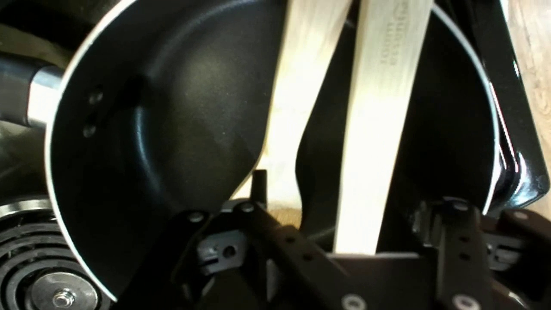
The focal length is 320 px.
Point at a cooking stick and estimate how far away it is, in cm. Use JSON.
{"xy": [377, 129], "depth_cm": 12.9}
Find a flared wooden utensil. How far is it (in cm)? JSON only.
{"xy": [297, 86], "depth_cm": 14.4}
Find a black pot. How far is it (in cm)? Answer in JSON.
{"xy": [206, 108], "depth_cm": 22.6}
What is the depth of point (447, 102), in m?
0.17
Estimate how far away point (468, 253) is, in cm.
8.8
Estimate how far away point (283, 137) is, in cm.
16.1
